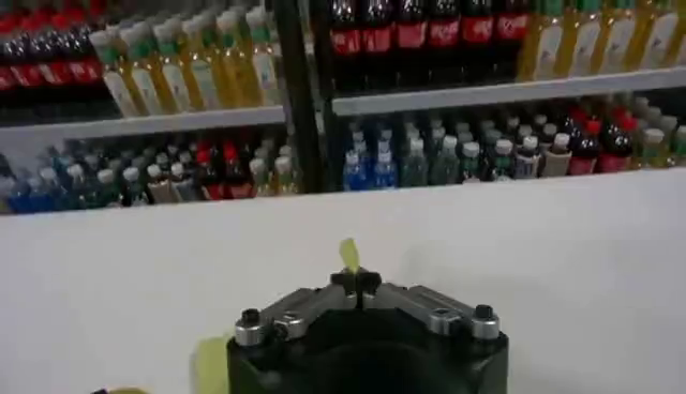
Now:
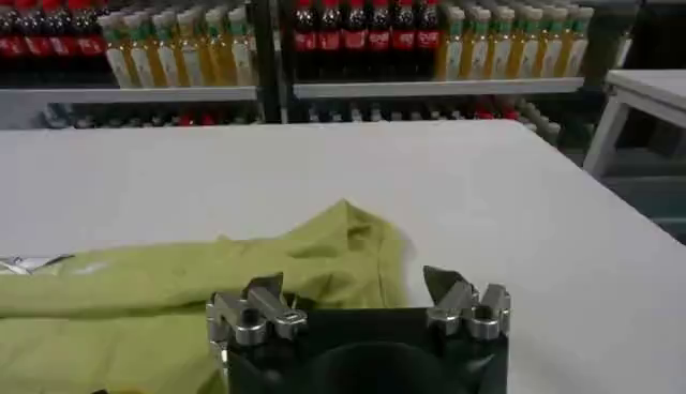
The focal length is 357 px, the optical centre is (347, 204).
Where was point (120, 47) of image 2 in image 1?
[119, 69]
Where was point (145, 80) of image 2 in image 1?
[151, 107]
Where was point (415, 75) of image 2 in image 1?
[492, 76]
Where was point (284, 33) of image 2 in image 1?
[317, 35]
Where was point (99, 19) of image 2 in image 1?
[91, 37]
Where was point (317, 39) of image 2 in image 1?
[361, 38]
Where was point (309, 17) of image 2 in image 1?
[349, 10]
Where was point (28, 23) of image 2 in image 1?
[12, 49]
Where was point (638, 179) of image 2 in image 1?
out of view
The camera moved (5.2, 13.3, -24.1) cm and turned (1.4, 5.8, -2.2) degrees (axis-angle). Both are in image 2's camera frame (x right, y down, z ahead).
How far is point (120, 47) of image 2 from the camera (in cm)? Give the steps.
Match in image 1: (119, 69)
Lens distortion: small
Corrected for the turn = (119, 69) rotated by (-1.4, -5.8, 2.2) degrees = (73, 60)
Disparity in x = 73 - 120 = -47 px
Pixels from centre = 73 - 347 = -274 px
Depth = (focal length * move right - pixels from centre * move ahead) / disparity = (357 * 5.2 - (-274) * (-24.1)) / (-47) = (1856.4 - 6603.4) / (-47) = -4747 / (-47) = 101.0 cm
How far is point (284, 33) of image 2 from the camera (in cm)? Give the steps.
Match in image 1: (317, 35)
Lens distortion: small
Corrected for the turn = (317, 35) rotated by (-1.4, -5.8, 2.2) degrees = (287, 42)
Disparity in y = 42 - 33 = 9 px, too small to triangulate
Depth by eye: about 104.6 cm
